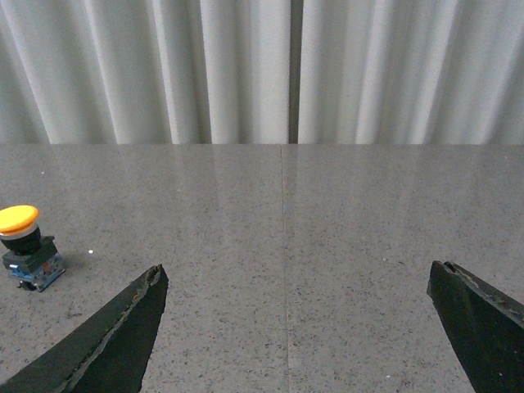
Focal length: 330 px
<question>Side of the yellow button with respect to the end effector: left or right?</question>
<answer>Left</answer>
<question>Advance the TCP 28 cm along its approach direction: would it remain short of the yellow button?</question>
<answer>No</answer>
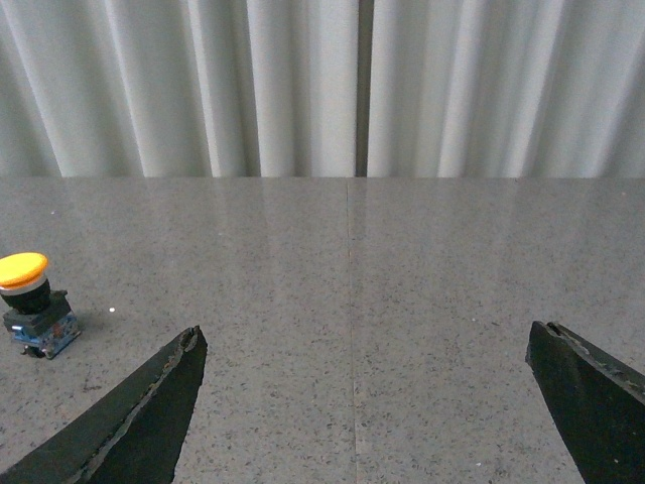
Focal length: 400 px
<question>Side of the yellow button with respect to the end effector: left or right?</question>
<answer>Left</answer>
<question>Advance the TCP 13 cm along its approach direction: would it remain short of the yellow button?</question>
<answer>Yes</answer>
